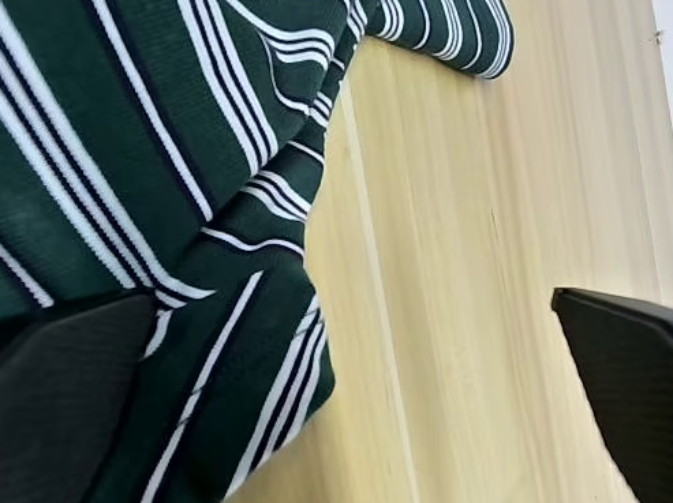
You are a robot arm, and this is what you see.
more distant: point (115, 72) or point (392, 475) = point (392, 475)
viewer distance to point (175, 336) (centimetres) = 9.0
distance camera to point (183, 57) (centimetres) = 9.7
3D dist point (578, 136) to point (115, 72) (centimetres) = 31.2
